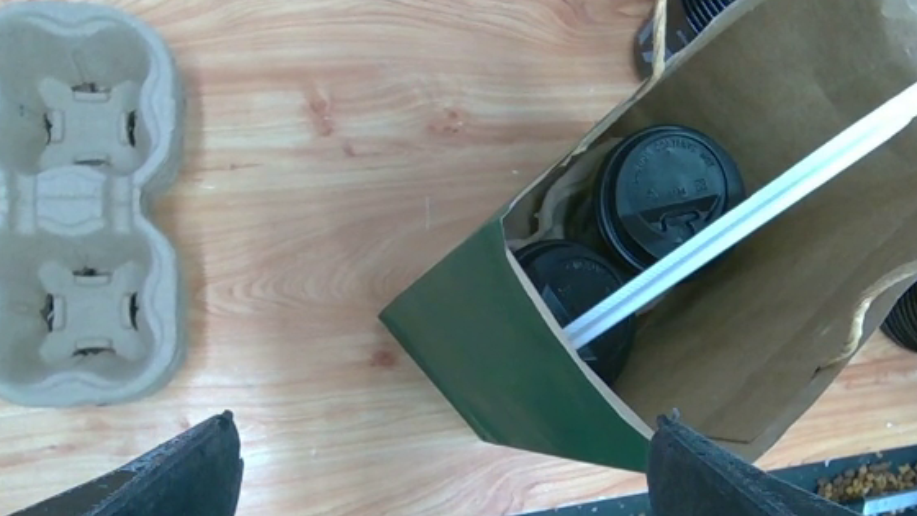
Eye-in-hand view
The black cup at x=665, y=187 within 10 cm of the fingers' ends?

No.

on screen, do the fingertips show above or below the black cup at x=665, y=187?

In the image, the fingertips are below the black cup at x=665, y=187.

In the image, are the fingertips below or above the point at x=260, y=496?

The fingertips appear above the point at x=260, y=496 in the image.

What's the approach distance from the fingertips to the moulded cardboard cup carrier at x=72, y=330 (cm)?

Roughly 17.8 cm ahead of the tips.

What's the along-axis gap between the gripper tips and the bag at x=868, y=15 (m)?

0.215 m forward.

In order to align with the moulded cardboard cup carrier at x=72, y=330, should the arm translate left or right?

I'm going with left.

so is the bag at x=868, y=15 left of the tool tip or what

No.

